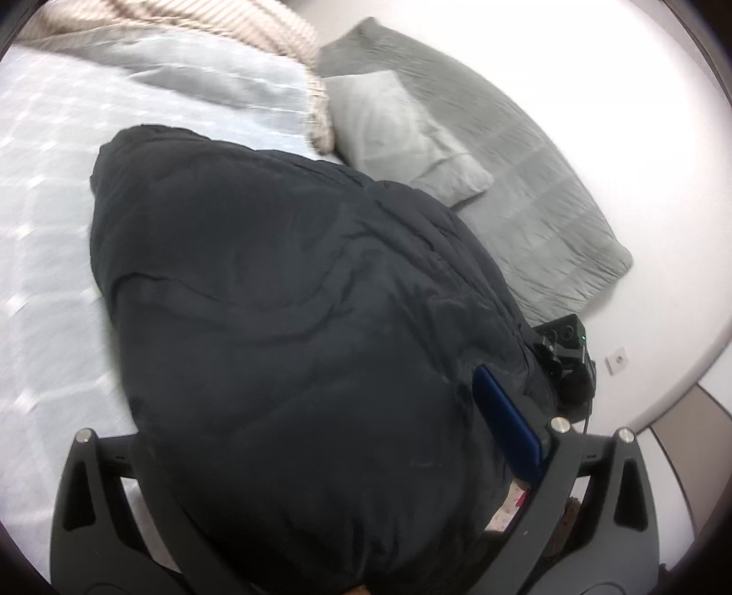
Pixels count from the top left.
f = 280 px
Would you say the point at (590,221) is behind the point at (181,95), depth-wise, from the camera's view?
Yes.

